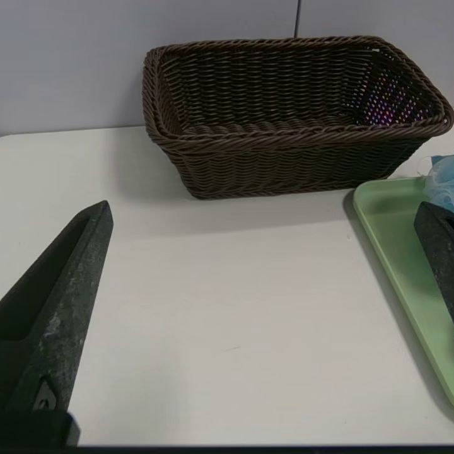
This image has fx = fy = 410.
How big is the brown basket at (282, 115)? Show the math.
Real size ~ 29.1 cm
Edge pixels: (145, 124), (448, 104)
Size in the image = sqrt((448 - 145)**2 + (124 - 104)**2) = 304 px
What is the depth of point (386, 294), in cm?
35.8
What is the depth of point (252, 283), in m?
0.368
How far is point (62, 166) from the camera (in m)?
0.491
